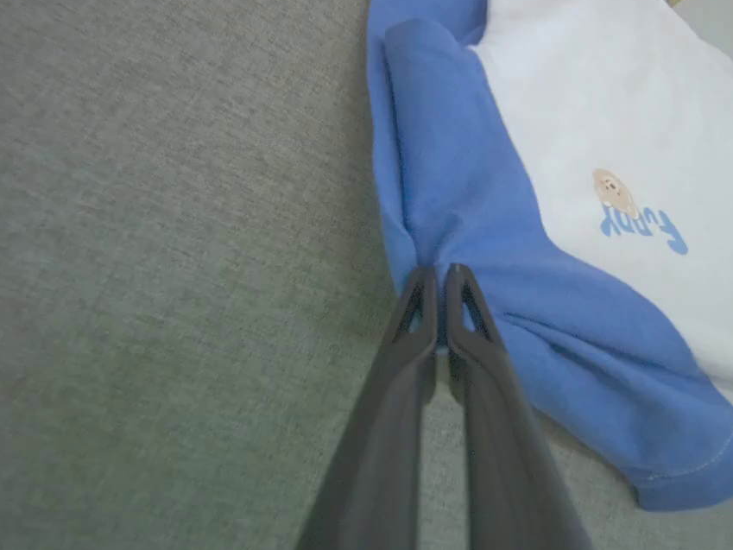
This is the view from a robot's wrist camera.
Depth of the garment near (651, 177) from the viewer? Tell me briefly.
It's roughly 8.2 in from the lens.
What's the depth of the spot at (134, 34) in this frame? Tell me briefly.
Estimated at 4.9 in.
Which is closer: the spot at (514, 58), the spot at (68, 430)? Tell me briefly.
The spot at (68, 430) sits closer.
Between the spot at (617, 199) and the spot at (236, 335), which is nearer the lens? Tell me briefly.
The spot at (236, 335) is the nearer one.
Give me the range from the camera to the spot at (49, 540). Tell me briefly.
Maybe 3.9 in.
does the spot at (66, 220) exceed 7 in in distance from the camera
(Y/N)
N
Give the 3D distance separating the garment near (651, 177) and the spot at (236, 335). Tell me briefly.
That's roughly 8.7 in.
How far does the spot at (66, 220) sit from the spot at (49, 540)? Tell me briefly.
Roughly 2.8 in.
